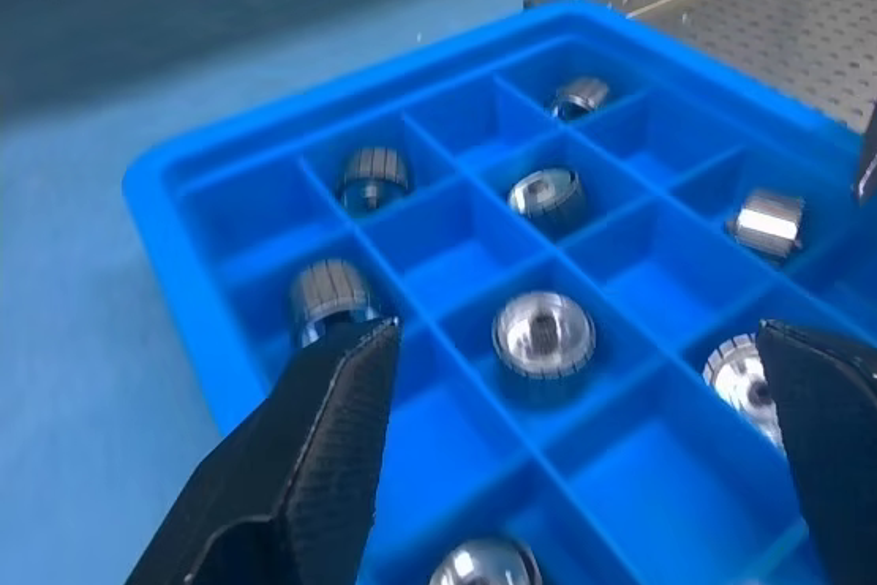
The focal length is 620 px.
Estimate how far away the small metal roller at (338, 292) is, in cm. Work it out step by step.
Physical size ≈ 2.8 cm
Opposite edges: (292, 311), (365, 282)
Apparent size = √((365 − 292)² + (311 − 282)²) = 79 px
Depth = focal length × physical size ÷ apparent size = 620 × 2.8 ÷ 79 = 22.0 cm
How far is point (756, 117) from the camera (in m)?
0.250
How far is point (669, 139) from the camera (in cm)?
29.0
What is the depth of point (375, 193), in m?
0.264
